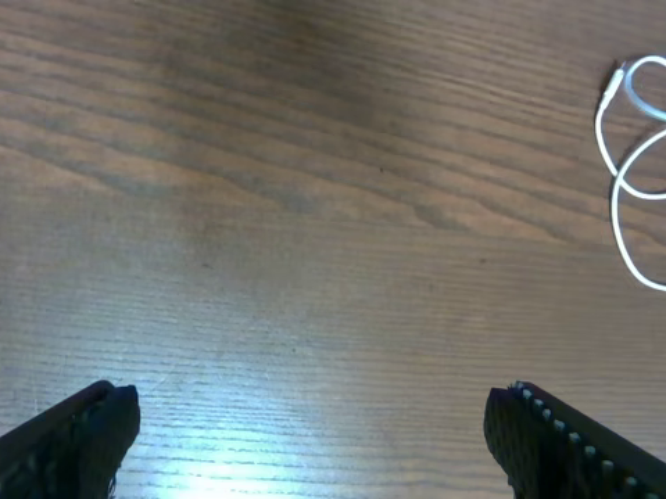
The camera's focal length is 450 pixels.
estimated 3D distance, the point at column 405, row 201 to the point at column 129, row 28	17.7 centimeters
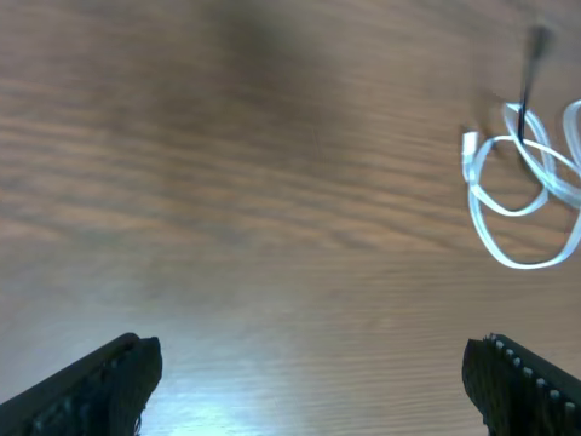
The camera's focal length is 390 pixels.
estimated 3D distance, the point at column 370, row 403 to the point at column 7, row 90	31.1 centimeters
